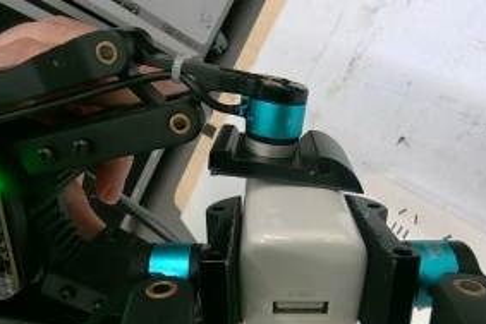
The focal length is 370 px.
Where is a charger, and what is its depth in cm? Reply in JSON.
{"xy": [303, 292], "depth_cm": 8.6}
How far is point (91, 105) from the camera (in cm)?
12.3
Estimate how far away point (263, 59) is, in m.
0.555
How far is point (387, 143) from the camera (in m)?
0.364
